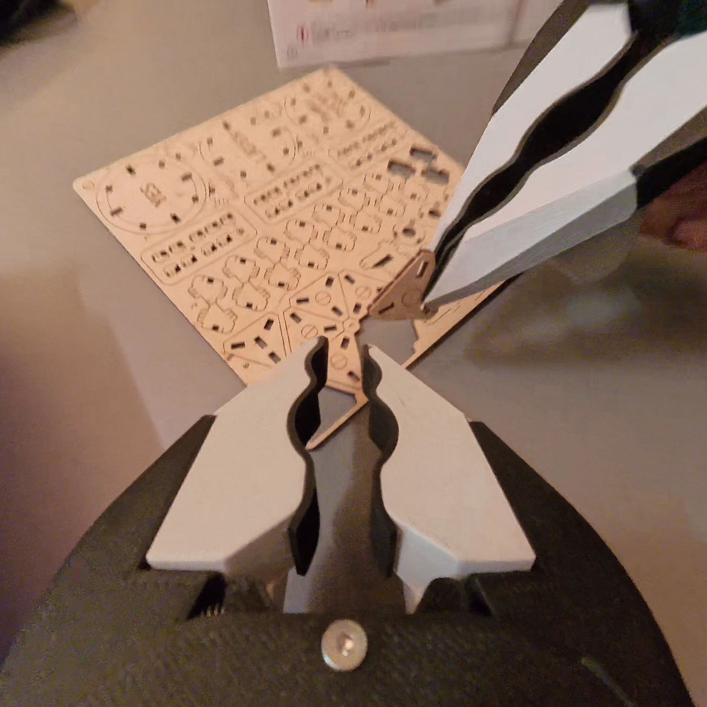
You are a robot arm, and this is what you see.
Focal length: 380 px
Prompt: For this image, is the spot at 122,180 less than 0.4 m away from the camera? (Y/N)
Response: Y

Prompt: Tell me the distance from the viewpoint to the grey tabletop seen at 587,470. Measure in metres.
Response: 0.168 m

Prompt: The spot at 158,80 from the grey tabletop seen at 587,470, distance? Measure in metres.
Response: 0.326 m

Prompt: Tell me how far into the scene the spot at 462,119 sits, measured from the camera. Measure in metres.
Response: 0.267 m

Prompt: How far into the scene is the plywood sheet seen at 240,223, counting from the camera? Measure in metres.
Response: 0.209 m

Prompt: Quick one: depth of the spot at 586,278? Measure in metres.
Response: 0.148 m

